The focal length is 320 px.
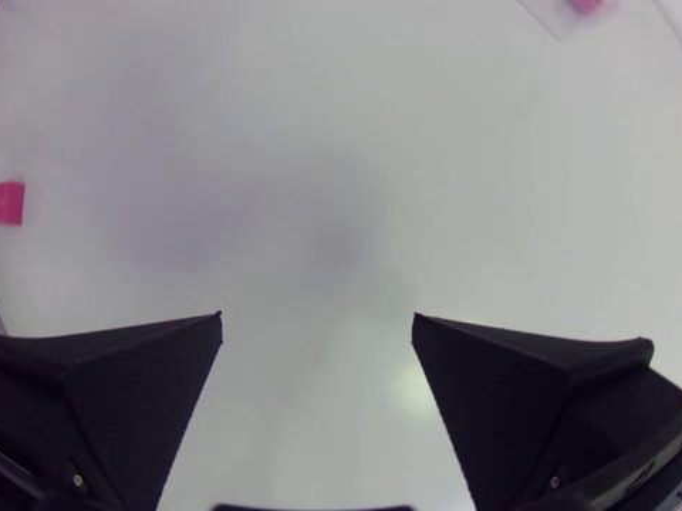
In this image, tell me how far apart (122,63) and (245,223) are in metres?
0.15

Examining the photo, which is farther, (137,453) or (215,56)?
(215,56)

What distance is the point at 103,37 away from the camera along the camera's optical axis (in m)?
0.15

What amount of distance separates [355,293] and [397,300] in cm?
2.2

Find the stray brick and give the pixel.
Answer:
[7,202]

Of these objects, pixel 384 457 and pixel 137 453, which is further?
pixel 384 457

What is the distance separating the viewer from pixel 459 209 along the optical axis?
163 mm

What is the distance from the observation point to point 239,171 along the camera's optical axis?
0.16m

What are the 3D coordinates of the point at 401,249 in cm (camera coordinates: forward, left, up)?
(16.2, -3.1, 0.3)

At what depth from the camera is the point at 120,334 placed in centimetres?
5.8

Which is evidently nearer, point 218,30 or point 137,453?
point 137,453

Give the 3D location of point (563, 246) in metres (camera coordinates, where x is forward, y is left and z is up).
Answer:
(0.167, -0.139, 0.004)

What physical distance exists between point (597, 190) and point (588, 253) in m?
0.04

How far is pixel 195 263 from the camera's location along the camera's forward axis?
157 mm

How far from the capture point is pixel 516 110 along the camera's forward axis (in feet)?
0.54

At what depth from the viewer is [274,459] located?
162 mm

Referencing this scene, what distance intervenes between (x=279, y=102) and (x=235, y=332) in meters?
0.12

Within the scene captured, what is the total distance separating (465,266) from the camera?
164mm
